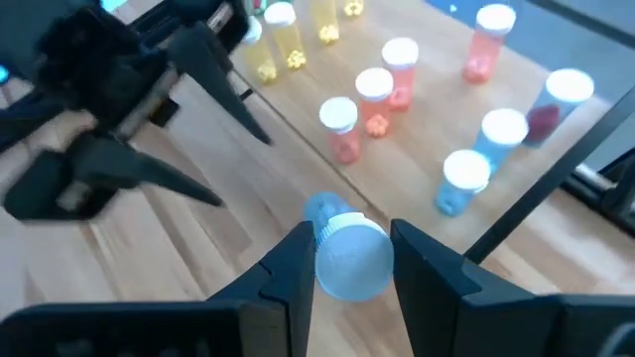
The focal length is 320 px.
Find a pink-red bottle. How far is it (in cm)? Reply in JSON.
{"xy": [338, 109], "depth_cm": 22.5}
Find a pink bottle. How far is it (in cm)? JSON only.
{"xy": [400, 51], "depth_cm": 24.0}
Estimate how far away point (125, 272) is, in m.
0.431
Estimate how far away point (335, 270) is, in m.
0.096
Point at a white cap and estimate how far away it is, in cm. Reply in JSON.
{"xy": [373, 82], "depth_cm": 23.2}
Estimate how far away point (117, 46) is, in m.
0.199
